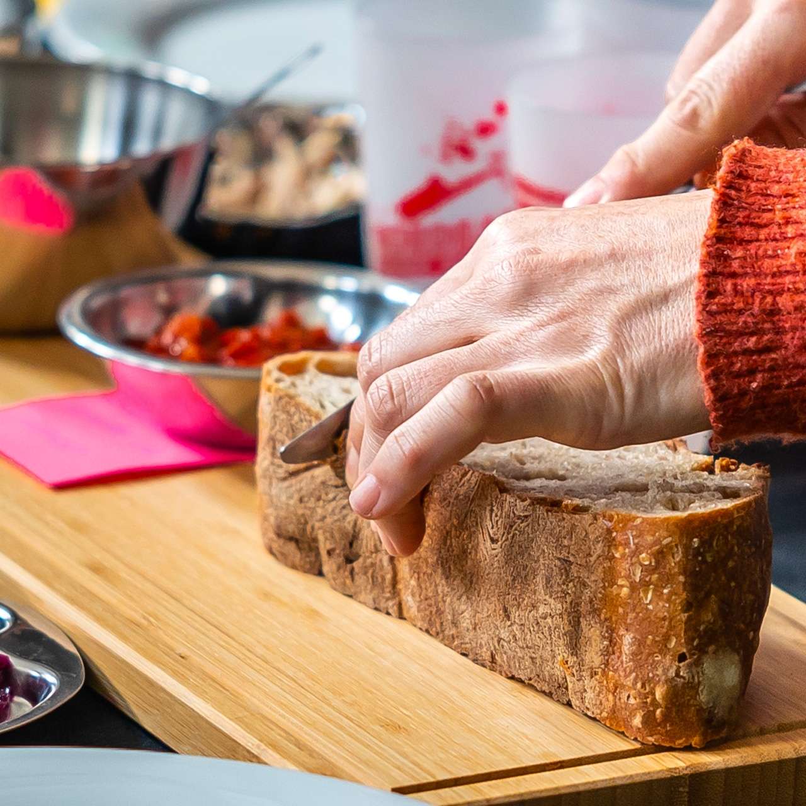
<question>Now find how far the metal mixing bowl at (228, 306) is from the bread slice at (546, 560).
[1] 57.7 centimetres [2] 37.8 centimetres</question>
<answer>[2] 37.8 centimetres</answer>
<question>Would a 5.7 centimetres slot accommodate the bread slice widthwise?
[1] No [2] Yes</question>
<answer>[1] No</answer>
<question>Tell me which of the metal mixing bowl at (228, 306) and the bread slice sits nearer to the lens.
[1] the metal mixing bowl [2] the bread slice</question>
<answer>[2] the bread slice</answer>
